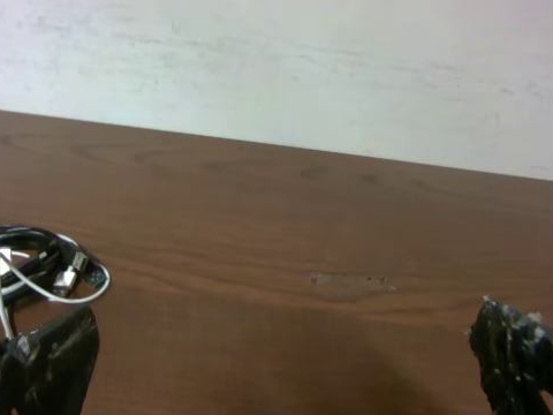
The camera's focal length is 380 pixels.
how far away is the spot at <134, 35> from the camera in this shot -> The spot at <134, 35> sits about 21.4 inches away.
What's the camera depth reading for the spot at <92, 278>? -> 12.7 inches or so.
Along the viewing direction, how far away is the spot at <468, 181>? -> 22.6 inches, roughly.
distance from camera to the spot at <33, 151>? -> Roughly 20.3 inches from the viewpoint.
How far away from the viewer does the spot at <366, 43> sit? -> 20.8 inches.
